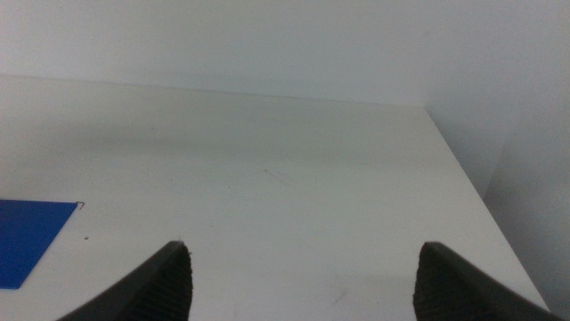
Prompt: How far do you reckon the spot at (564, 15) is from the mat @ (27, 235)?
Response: 28 inches.

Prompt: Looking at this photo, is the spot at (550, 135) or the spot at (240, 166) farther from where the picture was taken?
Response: The spot at (550, 135).

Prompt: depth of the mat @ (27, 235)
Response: 13 inches.

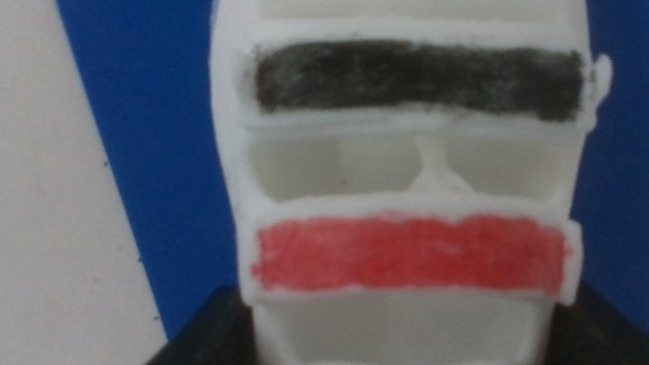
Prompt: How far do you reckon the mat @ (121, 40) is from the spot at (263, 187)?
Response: 2 inches.

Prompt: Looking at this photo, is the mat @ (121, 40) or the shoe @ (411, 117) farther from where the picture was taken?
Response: The mat.

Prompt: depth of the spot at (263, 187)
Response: 4 inches.

